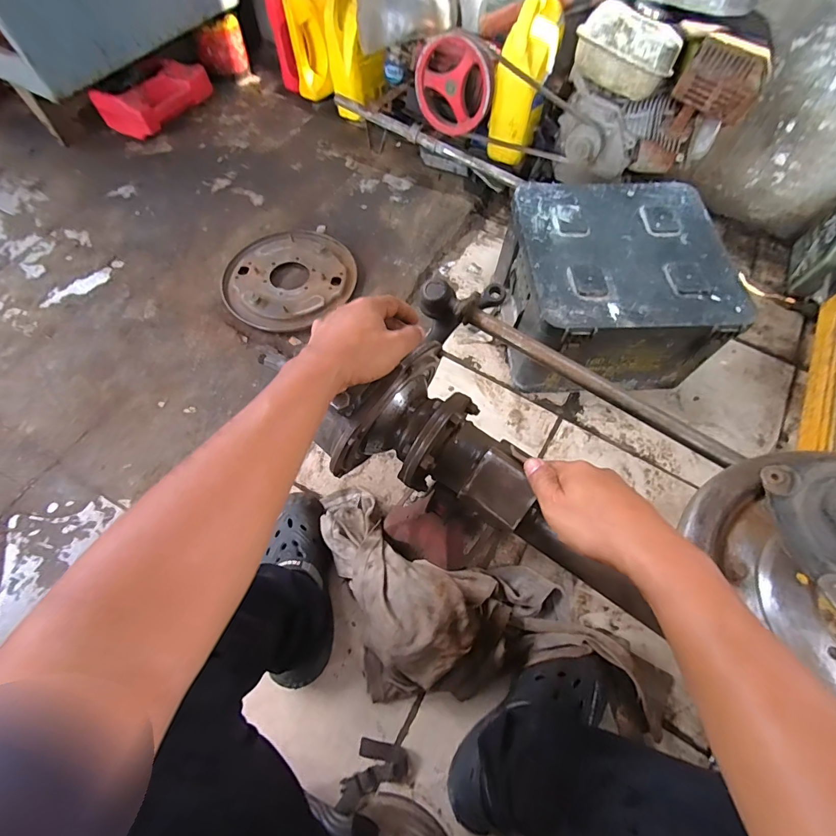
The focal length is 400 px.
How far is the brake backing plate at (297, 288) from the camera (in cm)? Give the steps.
Edges: (220, 281), (357, 281)
Physical size ≈ 32.1 cm
Size in the image = 357 − 220 = 137 px
Distance from the camera = focal length × physical size / size in the image = 400 × 32.1 / 137 = 93.7 cm
